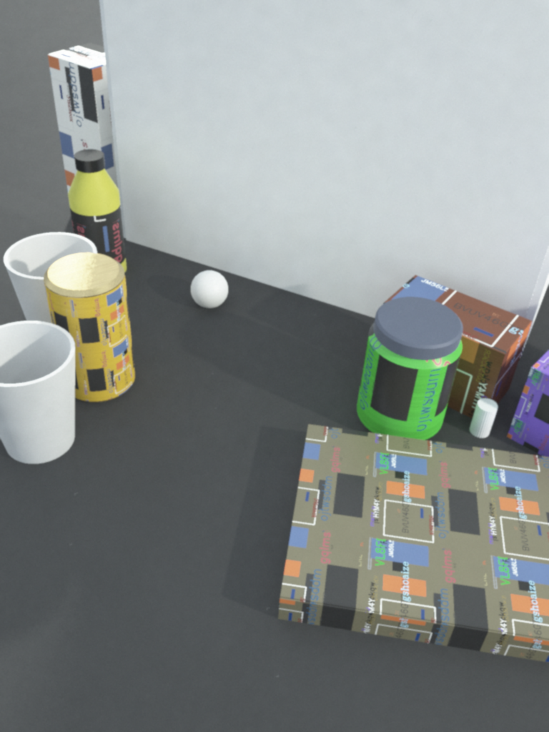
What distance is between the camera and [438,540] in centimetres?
52.4

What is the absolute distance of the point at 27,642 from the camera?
0.476m

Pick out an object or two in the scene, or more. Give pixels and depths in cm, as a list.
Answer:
- bottle (96, 206): 75.2 cm
- cap (483, 417): 63.0 cm

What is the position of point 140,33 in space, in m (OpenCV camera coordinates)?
(-0.133, -0.328, 0.715)

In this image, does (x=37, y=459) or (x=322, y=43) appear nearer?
(x=37, y=459)

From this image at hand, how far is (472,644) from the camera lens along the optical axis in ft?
1.582

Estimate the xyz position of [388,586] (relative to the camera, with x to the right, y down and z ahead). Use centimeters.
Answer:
(7.8, 15.0, 49.2)

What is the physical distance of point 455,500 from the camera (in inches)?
21.79

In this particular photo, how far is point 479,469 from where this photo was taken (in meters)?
0.580

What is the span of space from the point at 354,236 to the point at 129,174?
0.276 meters

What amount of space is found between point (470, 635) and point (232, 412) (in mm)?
280

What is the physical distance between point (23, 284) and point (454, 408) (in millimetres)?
407

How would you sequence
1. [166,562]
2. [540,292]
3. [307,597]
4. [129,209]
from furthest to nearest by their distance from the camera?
[129,209], [540,292], [166,562], [307,597]

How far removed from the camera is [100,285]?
0.586 m

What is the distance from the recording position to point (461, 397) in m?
0.658

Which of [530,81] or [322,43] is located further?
[322,43]

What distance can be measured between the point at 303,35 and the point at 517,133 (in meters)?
0.207

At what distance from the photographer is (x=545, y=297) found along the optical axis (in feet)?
2.715
